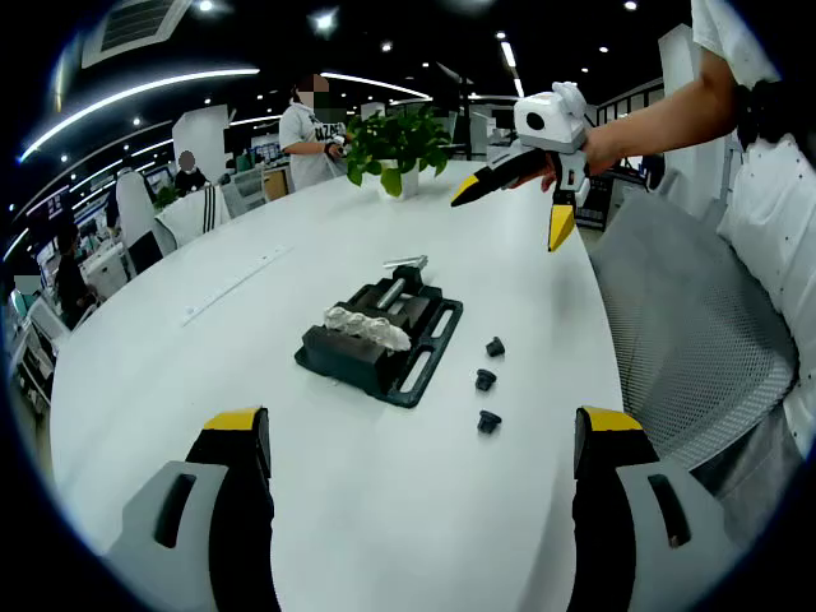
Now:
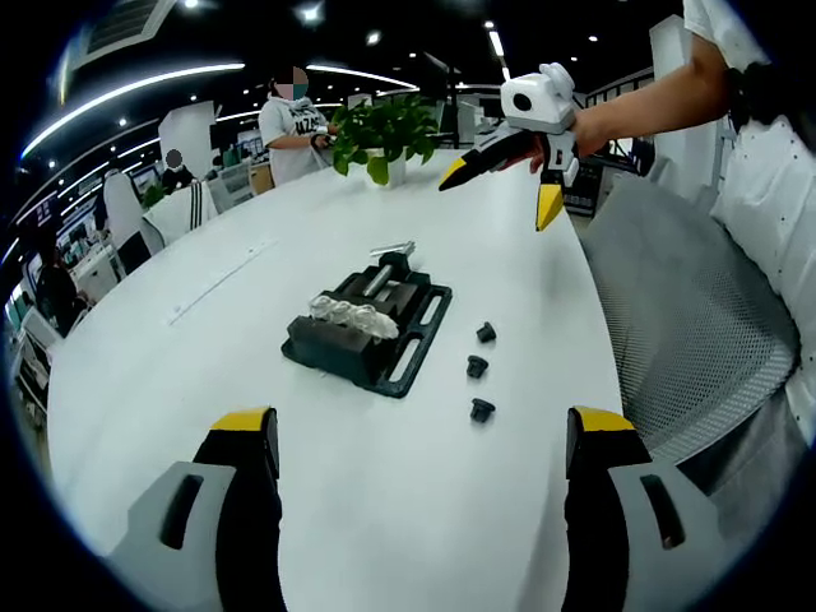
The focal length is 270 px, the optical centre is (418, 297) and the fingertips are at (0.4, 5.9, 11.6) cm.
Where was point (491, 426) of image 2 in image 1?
[497, 437]
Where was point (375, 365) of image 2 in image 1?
[387, 375]
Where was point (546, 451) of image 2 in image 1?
[551, 461]
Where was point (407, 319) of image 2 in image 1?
[419, 332]
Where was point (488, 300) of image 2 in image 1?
[499, 315]
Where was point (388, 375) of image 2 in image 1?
[399, 386]
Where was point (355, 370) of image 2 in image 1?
[367, 380]
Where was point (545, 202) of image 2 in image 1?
[556, 222]
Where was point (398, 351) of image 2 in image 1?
[409, 362]
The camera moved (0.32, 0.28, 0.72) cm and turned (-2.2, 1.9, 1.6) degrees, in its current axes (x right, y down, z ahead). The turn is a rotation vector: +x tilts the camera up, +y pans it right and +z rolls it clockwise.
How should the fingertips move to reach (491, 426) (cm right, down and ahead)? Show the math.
In image 1: (497, 437)
Lens distortion: too large to triangulate
Estimated depth ≈ 18.3 cm
Right of the camera ≈ 5.5 cm
Down from the camera ≈ 9.8 cm
From the fingertips = (right, down, depth) - fingertips = (5.5, 9.8, 18.3) - (0.4, 5.9, 11.6) = (5.1, 3.9, 6.7) cm
Would the fingertips close on that exact spot? no
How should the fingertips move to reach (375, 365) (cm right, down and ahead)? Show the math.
In image 1: (387, 375)
Lens distortion: small
Corrected for the turn = (387, 375) rotated by (2.2, -1.9, -1.6) degrees = (380, 365)
Shift in x = 380 - 375 = 5 px, too small to triangulate
Estimated depth ≈ 21.3 cm
Right of the camera ≈ -3.5 cm
Down from the camera ≈ 5.5 cm
From the fingertips = (right, down, depth) - fingertips = (-3.5, 5.5, 21.3) - (0.4, 5.9, 11.6) = (-3.9, -0.4, 9.7) cm
Would the fingertips close on that exact spot? no
